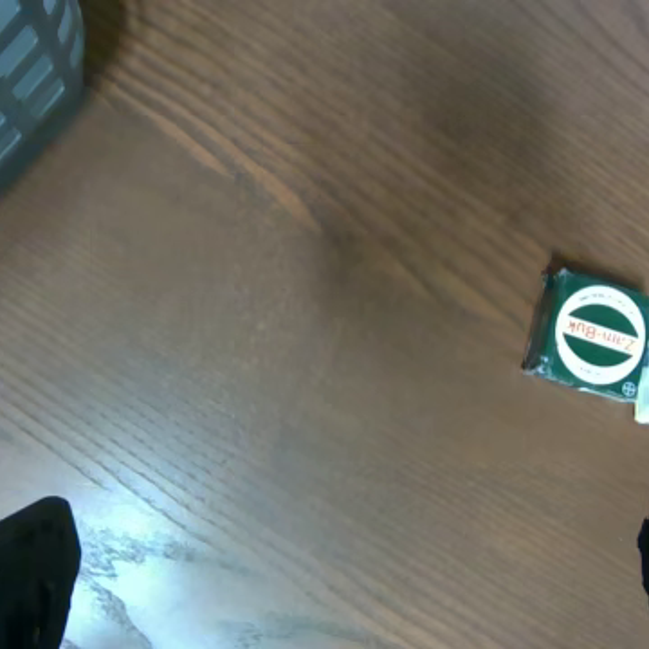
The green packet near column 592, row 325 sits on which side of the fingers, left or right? Right
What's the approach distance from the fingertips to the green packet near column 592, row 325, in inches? 8.9 inches
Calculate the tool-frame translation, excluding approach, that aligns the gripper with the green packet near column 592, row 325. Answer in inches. Right: 5.3 inches and down: 2.9 inches
